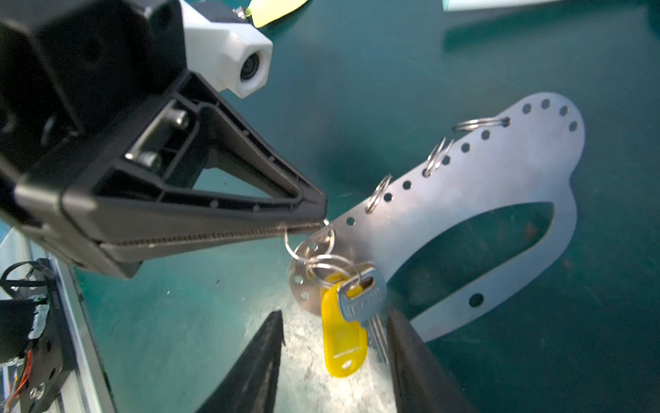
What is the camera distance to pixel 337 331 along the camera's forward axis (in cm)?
10.5

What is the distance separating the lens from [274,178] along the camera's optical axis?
0.363 feet

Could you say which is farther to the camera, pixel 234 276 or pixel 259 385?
pixel 234 276

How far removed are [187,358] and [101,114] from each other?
0.198m

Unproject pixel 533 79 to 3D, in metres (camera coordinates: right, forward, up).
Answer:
(0.129, 0.149, 0.065)

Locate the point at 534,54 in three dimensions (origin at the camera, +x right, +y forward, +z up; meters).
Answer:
(0.134, 0.153, 0.082)

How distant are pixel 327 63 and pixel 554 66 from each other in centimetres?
17.3

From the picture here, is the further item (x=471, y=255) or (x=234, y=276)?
(x=234, y=276)

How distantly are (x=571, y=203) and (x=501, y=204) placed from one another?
0.129 feet

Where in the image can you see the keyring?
(349, 302)

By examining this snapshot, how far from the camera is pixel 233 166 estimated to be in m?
0.119

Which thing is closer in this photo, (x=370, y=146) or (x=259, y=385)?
(x=259, y=385)

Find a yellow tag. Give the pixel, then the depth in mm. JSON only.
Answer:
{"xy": [342, 336], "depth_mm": 106}

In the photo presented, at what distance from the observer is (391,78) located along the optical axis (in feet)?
0.635

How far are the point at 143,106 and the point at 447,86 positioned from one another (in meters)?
0.182

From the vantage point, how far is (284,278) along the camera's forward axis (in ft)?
0.581

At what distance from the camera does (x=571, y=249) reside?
0.385ft

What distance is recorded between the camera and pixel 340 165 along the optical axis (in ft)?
0.617

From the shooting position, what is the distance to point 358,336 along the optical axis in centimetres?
10.8
